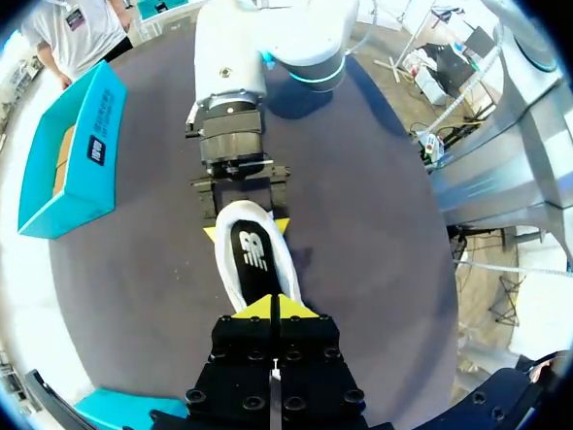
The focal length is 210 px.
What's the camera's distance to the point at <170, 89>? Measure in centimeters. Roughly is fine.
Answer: 36 cm.
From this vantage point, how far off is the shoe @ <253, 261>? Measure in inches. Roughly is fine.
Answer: 11 in.
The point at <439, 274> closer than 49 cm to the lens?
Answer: Yes.
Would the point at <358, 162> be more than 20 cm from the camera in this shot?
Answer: Yes.
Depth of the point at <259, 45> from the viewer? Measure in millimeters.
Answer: 201 mm.
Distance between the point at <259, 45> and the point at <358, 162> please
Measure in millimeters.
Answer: 263 mm.
